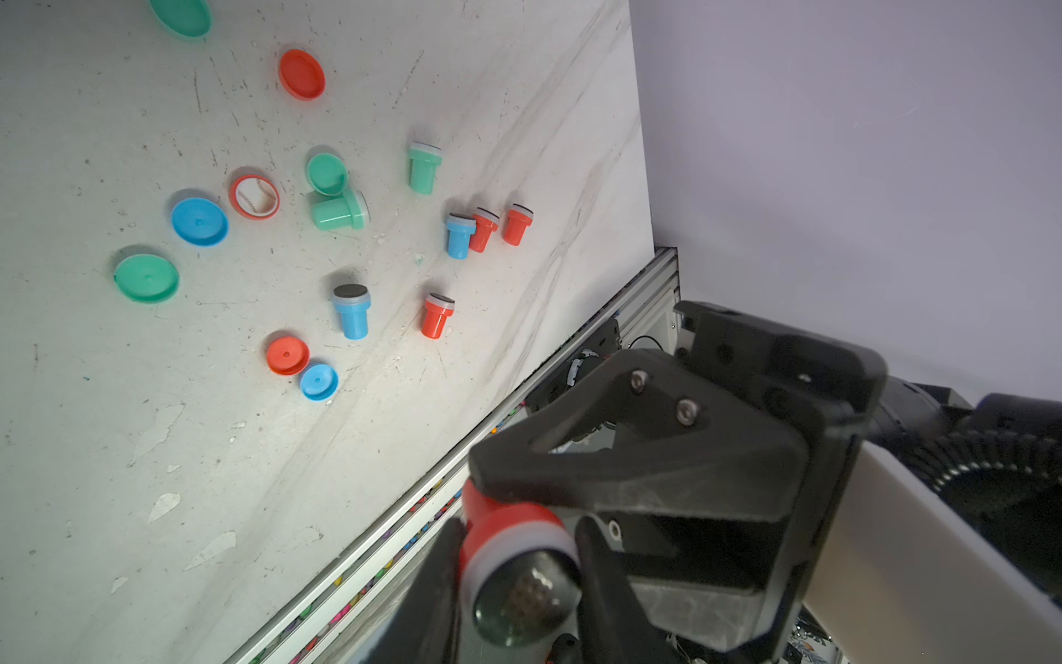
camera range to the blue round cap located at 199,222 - 224mm
